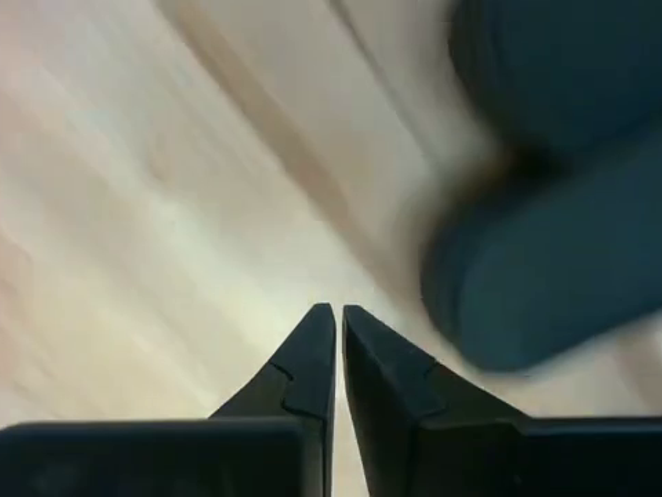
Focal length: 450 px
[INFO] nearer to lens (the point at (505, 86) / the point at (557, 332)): The point at (505, 86)
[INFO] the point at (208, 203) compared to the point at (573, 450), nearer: The point at (573, 450)
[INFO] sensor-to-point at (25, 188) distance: 14.2 cm
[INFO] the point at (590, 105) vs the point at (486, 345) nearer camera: The point at (590, 105)
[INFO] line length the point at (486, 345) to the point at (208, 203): 13.0 cm
